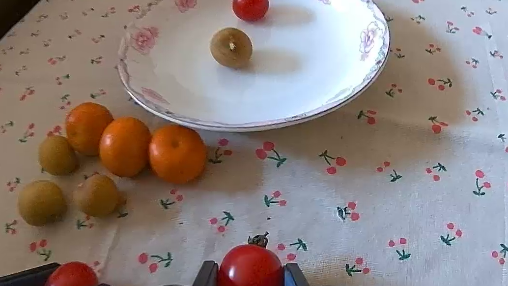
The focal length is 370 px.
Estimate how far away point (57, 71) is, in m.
0.275
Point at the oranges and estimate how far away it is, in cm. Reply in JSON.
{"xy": [127, 144], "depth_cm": 19.8}
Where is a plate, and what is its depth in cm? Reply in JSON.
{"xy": [373, 76], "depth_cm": 18.9}
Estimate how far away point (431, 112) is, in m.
0.214
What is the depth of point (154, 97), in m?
0.211
